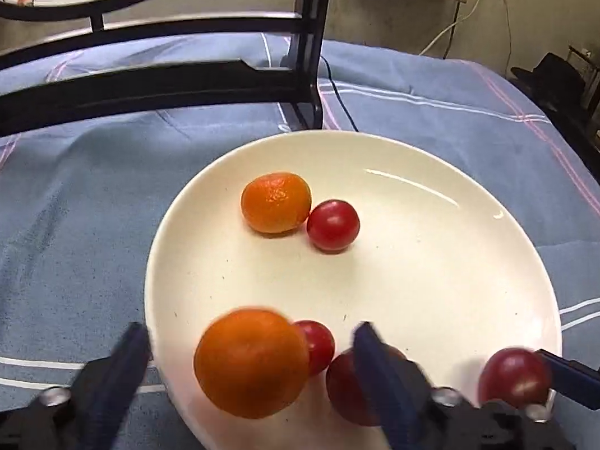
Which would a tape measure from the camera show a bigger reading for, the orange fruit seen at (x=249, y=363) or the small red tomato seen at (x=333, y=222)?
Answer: The small red tomato.
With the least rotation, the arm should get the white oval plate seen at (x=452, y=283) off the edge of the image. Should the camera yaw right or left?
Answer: Left.
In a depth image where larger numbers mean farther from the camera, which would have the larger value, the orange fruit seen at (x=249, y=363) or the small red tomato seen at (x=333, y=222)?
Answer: The small red tomato.
